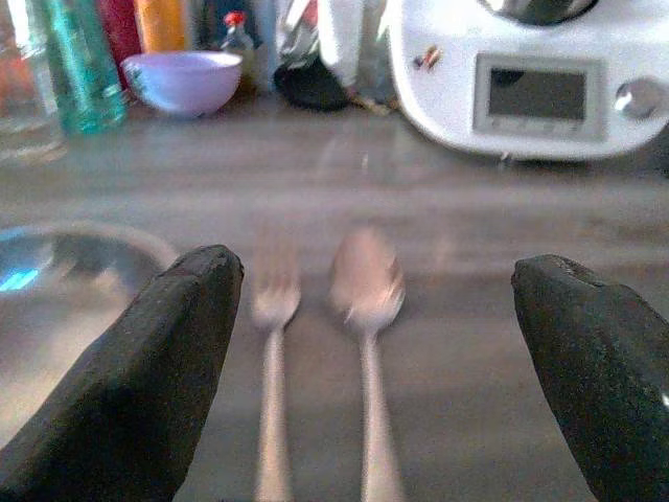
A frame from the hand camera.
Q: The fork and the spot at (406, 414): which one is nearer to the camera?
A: the spot at (406, 414)
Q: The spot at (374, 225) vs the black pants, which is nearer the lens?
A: No black pants in view, so I can't say.
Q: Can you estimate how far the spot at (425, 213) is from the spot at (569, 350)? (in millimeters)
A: It comes to 260 millimetres.
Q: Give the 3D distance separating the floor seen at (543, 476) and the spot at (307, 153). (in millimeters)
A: I don't see the floor anywhere in the frame.
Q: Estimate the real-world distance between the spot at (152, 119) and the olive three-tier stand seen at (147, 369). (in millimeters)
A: I can't tell, because I don't see any olive three-tier stand.
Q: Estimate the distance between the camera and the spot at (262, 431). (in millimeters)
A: Depth: 157 millimetres.
